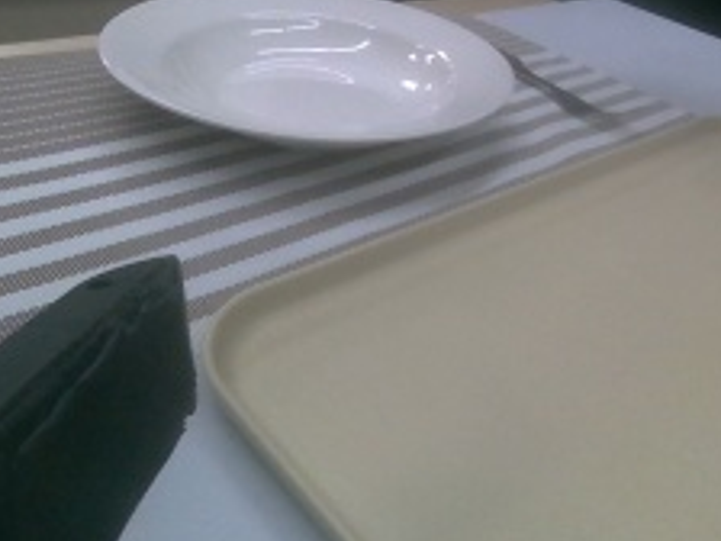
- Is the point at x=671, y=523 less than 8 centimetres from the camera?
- No.
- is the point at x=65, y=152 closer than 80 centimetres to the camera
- Yes.
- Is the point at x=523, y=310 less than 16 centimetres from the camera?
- No.
